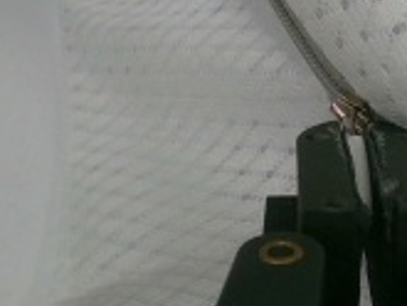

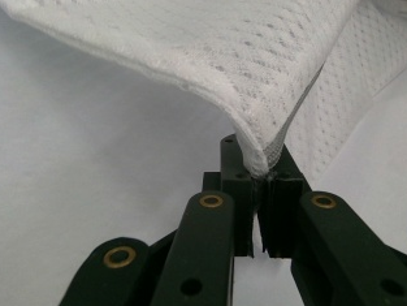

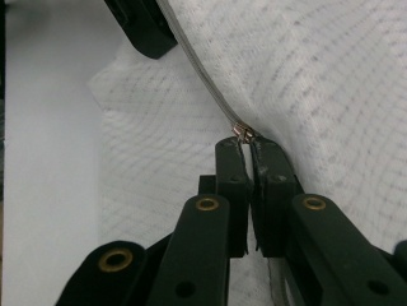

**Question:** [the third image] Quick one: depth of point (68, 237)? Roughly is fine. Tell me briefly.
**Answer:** The z-distance from the camera to point (68, 237) is 0.14 m.

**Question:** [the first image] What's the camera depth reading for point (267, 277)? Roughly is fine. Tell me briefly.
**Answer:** The photo places point (267, 277) at a depth of 0.06 m.

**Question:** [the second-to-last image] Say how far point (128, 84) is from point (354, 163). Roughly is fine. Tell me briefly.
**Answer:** Straight-line distance, point (128, 84) to point (354, 163): 0.14 m.

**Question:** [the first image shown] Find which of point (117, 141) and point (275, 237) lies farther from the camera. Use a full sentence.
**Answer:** Comparing point (275, 237) and point (117, 141), the more distant object is point (117, 141).

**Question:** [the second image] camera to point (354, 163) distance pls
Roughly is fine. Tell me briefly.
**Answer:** By my estimate, point (354, 163) is 0.17 m from the camera.

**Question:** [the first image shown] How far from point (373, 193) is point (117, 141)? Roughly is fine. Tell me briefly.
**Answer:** Point (117, 141) and point (373, 193) are 0.09 m apart.

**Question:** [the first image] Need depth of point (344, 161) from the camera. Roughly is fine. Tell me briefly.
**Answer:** Point (344, 161) is at a depth of 0.09 m.

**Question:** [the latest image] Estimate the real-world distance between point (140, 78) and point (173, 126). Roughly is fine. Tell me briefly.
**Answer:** The estimated distance from point (173, 126) to point (140, 78) is 0.04 m.

